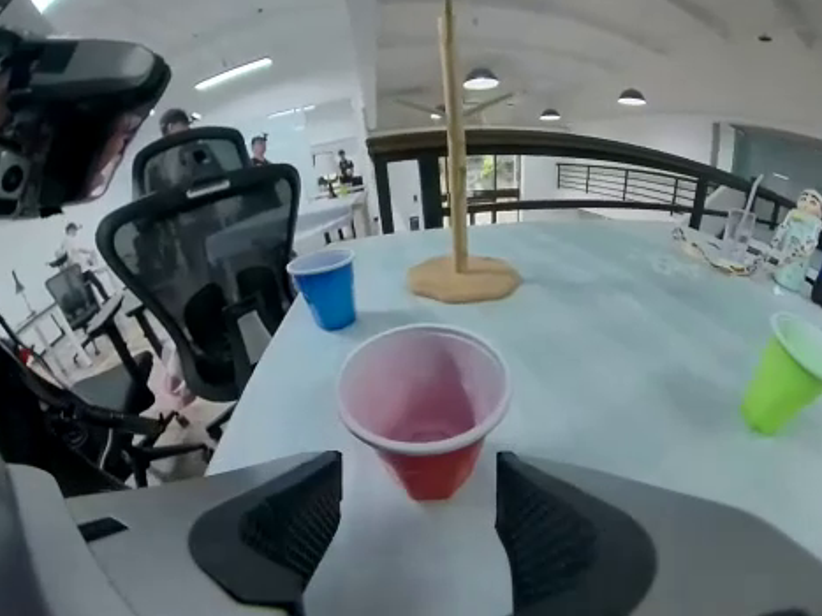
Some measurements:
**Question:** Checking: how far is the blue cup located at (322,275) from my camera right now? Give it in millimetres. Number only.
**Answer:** 262

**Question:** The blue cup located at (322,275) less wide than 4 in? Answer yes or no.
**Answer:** Yes.

